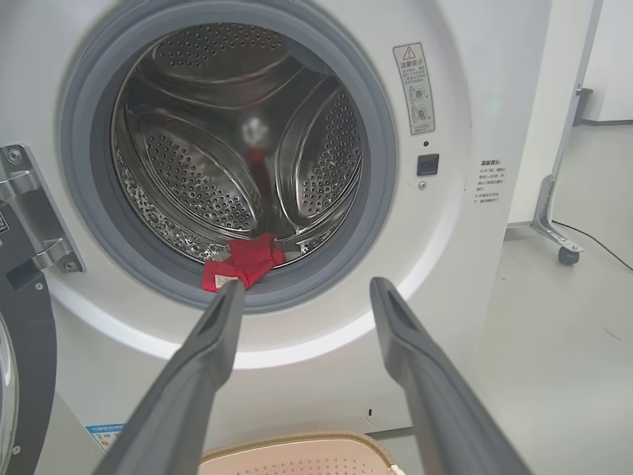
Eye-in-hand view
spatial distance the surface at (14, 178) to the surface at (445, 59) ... 39.5 centimetres
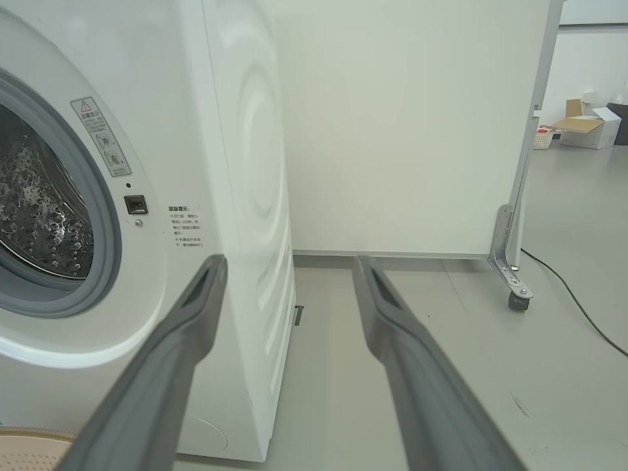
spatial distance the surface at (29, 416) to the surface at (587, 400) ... 100.8 centimetres
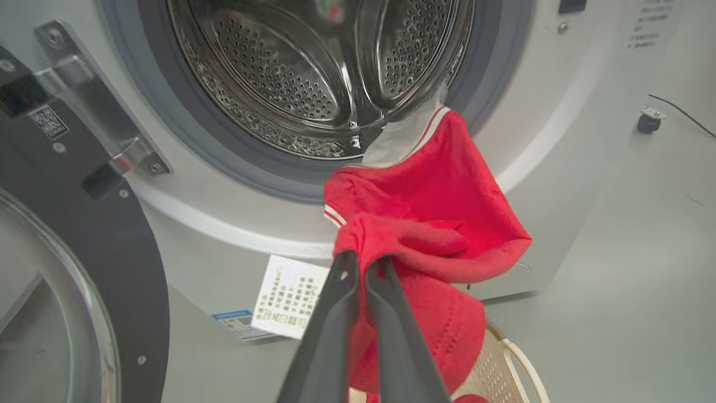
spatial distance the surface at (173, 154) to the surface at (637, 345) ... 77.9 centimetres
